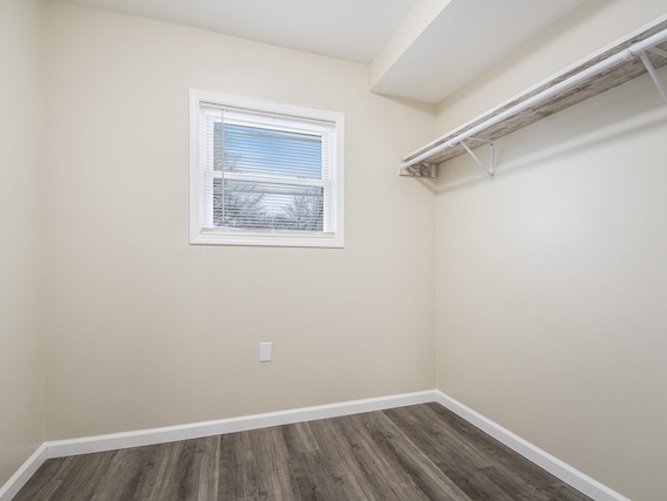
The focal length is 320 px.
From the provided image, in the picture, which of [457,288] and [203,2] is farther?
[457,288]

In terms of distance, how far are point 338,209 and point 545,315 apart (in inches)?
55.1

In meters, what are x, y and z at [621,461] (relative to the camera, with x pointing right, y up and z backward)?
(1.21, -0.88, -1.33)

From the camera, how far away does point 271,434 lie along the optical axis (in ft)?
6.59

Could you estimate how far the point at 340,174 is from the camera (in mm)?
2294

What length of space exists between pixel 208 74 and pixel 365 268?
1632mm

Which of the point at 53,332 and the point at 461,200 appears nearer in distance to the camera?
the point at 53,332

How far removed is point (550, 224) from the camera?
164cm

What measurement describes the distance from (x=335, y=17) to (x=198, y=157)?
3.88ft

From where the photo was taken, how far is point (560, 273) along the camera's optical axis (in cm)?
159

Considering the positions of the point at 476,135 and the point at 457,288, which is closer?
the point at 476,135

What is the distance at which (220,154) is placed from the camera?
2.13 metres

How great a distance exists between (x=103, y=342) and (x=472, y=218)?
2.39 metres

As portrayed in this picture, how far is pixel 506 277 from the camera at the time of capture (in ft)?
6.24

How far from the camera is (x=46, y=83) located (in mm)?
1796

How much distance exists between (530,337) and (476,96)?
1.56 meters

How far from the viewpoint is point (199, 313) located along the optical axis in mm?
2009

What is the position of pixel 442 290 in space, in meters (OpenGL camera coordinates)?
(0.84, -0.31, -2.45)

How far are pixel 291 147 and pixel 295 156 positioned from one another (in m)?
0.07

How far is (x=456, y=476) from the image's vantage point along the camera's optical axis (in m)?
1.59

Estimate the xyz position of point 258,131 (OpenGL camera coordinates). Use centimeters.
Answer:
(-51, 81, -220)
